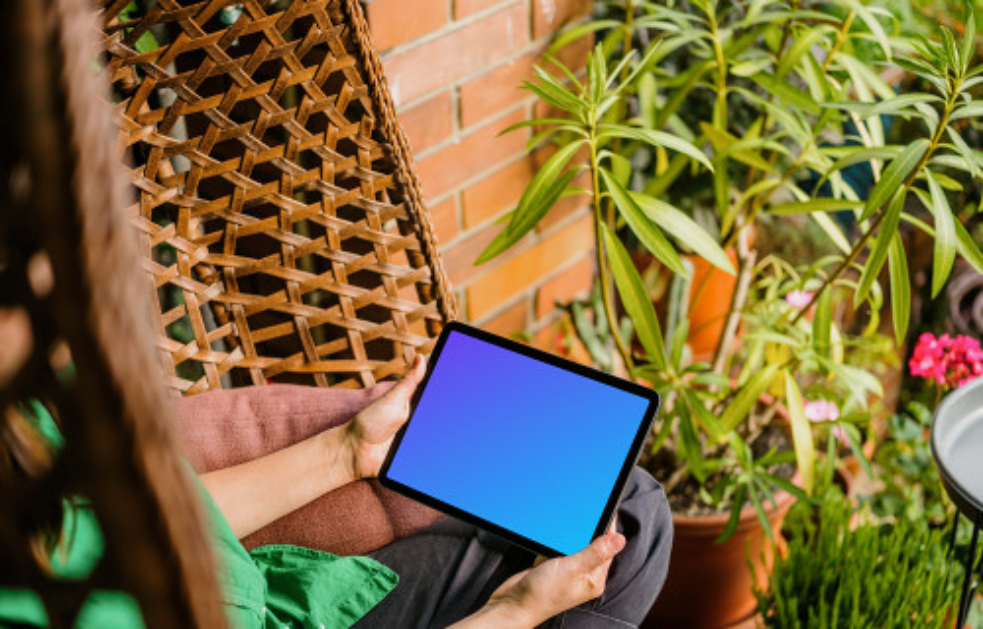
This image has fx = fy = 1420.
<question>Guess how far the pink cushion near (280, 429) is from the lens. (in metres)</question>
<answer>1.85</answer>
<question>Can you see whether the tablet bezel near (551, 362) or the terracotta pot near (708, 303) is farther from the camera?</question>
<answer>terracotta pot</answer>
<question>What's the depth to the tablet near (520, 441)? (in metres)</question>
<answer>1.75</answer>
<question>Along the viewing direction, how far away is the red brick near (512, 81)? (in metres)</question>
<answer>2.32</answer>
<question>How much is the distance from the plant stem near (881, 211) to the red brick near (512, 81)? (in metres)</question>
<answer>0.63</answer>
<question>Guess how far the plant stem near (881, 211) is from the lens. (in metres)</question>
<answer>2.08</answer>
<question>What is the distance between the camera and the spot at (323, 492)? (in metres)</question>
<answer>1.81</answer>
